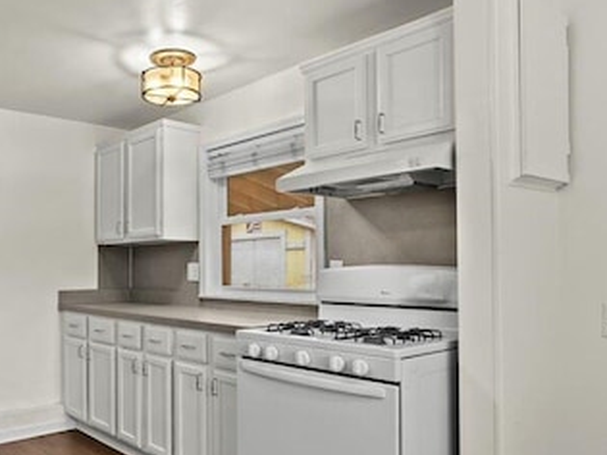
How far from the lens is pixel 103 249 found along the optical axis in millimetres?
4468

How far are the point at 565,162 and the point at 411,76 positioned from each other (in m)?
0.66

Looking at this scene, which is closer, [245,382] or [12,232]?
[245,382]

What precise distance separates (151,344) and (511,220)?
6.58ft

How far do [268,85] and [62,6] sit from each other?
1421mm

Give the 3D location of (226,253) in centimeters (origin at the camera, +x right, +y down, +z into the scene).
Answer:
(-55, 18, 397)

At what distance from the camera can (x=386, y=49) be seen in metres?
2.57

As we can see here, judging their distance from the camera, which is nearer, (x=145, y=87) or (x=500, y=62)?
(x=500, y=62)

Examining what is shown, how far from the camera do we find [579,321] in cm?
246

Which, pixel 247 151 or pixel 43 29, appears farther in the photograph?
pixel 247 151

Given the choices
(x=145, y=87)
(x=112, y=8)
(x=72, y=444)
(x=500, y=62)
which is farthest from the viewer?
(x=72, y=444)

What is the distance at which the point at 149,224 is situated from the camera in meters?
3.90

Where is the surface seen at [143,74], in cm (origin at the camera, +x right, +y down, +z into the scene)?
(-91, -86, 320)

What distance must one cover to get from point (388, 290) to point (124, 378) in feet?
5.83

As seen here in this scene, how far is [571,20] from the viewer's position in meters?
2.53

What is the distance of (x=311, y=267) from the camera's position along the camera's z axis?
11.3 ft

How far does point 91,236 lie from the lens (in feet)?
14.4

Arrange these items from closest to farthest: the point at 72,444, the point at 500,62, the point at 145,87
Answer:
the point at 500,62 < the point at 145,87 < the point at 72,444

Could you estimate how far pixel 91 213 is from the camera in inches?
173

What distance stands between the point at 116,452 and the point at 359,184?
7.84ft

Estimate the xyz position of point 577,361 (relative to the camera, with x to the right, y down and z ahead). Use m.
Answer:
(1.01, 0.52, 2.45)

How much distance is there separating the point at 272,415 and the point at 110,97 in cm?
252

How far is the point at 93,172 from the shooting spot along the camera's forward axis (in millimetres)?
4437
